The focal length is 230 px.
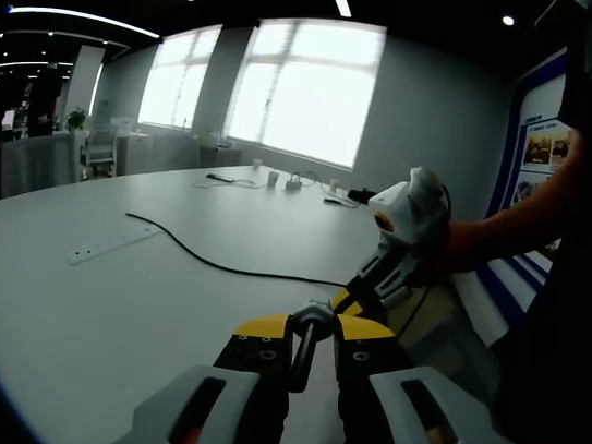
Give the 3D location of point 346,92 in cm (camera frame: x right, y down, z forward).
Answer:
(53.9, -144.0, 223.4)

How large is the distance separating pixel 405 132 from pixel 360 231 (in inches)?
64.82

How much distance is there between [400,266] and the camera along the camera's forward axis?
0.761 ft

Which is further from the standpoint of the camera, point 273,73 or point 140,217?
point 273,73

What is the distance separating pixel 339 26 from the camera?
2044mm

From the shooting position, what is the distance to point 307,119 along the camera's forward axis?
8.139 feet

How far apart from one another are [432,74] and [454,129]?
650mm

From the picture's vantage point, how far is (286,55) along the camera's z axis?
238.3 centimetres

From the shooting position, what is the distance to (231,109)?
2.813 metres

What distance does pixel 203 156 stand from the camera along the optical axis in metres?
2.560

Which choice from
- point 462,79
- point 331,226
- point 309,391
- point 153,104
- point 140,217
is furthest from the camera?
point 153,104

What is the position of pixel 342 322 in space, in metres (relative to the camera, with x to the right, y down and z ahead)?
(0.021, 0.047, 0.100)

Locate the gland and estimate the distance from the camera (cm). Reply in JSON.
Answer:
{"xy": [315, 321], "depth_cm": 11.1}

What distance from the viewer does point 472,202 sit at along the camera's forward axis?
6.253ft

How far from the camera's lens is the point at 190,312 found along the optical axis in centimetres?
35.3

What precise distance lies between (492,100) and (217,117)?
348.8 centimetres

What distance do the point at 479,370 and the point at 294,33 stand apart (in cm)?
335.9

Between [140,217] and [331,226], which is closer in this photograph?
[140,217]
